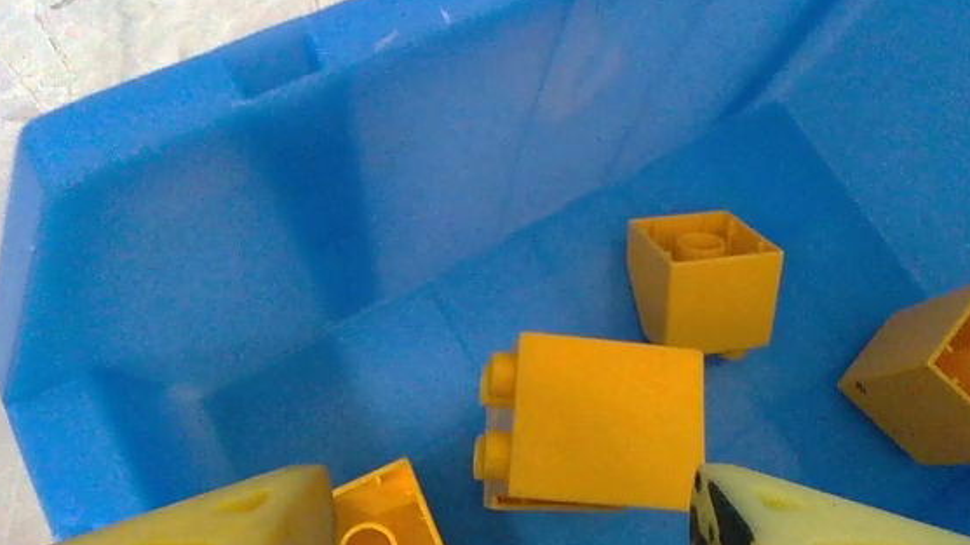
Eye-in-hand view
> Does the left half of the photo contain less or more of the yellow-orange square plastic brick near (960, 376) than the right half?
less
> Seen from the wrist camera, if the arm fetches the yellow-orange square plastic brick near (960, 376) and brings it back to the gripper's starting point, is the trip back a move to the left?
yes
